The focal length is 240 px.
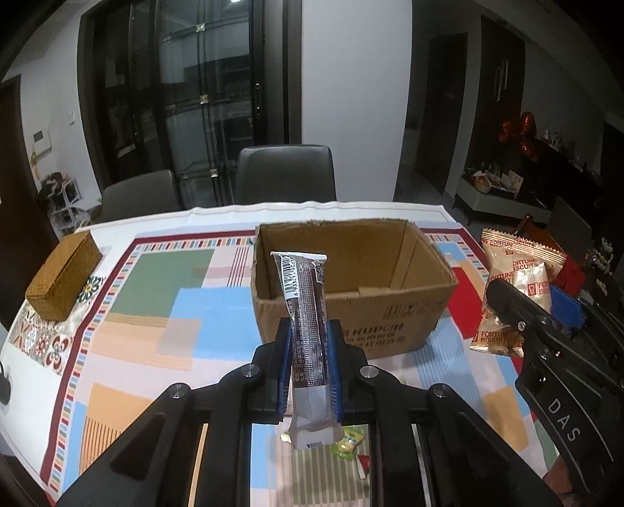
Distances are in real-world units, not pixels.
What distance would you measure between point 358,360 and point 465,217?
8.678 feet

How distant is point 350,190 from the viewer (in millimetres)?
1422

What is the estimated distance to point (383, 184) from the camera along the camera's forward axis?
1.393 metres

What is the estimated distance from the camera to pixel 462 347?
331 millimetres

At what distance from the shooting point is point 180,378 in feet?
0.966

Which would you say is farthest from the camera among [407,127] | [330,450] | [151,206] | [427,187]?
[407,127]

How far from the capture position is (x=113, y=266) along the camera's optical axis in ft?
1.571

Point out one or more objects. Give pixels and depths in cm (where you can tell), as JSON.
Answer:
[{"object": "dark chocolate bar wrapper", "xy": [306, 312], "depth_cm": 11.3}, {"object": "open cardboard box", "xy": [351, 312], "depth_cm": 24.0}, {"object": "woven brown box", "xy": [62, 277]}]

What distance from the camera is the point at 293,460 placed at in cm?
22.1

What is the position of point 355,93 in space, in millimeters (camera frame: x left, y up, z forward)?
(-242, 911, 1015)

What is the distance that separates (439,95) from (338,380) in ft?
11.245

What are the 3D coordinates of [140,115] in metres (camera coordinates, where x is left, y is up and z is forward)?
(1.136, 1.010, 1.079)

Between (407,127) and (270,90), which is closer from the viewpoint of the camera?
(270,90)

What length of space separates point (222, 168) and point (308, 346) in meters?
1.564

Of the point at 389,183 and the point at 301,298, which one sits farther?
the point at 389,183

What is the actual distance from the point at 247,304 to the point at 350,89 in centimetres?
120.1

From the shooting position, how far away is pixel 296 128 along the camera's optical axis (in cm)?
115.9

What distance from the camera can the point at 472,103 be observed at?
1.565m
